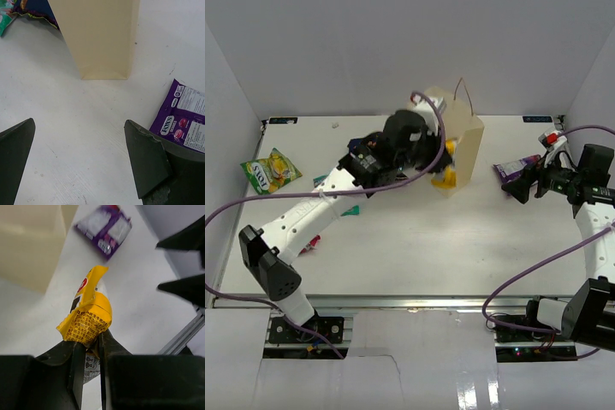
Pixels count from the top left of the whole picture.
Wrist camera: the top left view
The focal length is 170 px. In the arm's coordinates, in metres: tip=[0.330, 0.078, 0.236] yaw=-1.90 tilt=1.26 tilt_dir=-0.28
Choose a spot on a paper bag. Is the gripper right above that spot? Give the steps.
Paper bag: at (97, 38)
Going straight down, the gripper lands at: (98, 150)
Gap right in the picture ≈ 0.013 m
Gap up in the picture ≈ 0.158 m
Picture right, in the arm's axes = (cos(yaw), sin(yaw)) = (cos(-1.90), sin(-1.90)) = (-0.323, -0.946)
Picture up, in the arm's axes = (-sin(yaw), cos(yaw)) = (0.946, -0.323)
Move = gap right * picture right + gap up * picture up = 0.013 * (-0.323, -0.946) + 0.158 * (0.946, -0.323) = (0.145, -0.063) m
Goal = tip + move = (0.330, 0.078) + (0.145, -0.063) = (0.475, 0.015) m
Distance to move = sqrt(0.145^2 + (-0.063)^2) = 0.158 m
Lined up (within 0.02 m)? 0.158 >= 0.02, so no
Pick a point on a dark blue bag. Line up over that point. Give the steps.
Dark blue bag: at (37, 8)
Going straight down, the gripper lands at: (98, 150)
Gap right in the picture ≈ -0.147 m
Gap up in the picture ≈ 0.351 m
Picture right, in the arm's axes = (cos(yaw), sin(yaw)) = (cos(-1.90), sin(-1.90)) = (-0.323, -0.946)
Picture up, in the arm's axes = (-sin(yaw), cos(yaw)) = (0.946, -0.323)
Move = gap right * picture right + gap up * picture up = -0.147 * (-0.323, -0.946) + 0.351 * (0.946, -0.323) = (0.380, 0.026) m
Goal = tip + move = (0.330, 0.078) + (0.380, 0.026) = (0.710, 0.104) m
Distance to move = sqrt(0.380^2 + 0.026^2) = 0.381 m
Lined up before moving (within 0.02 m)? 0.381 >= 0.02, so no
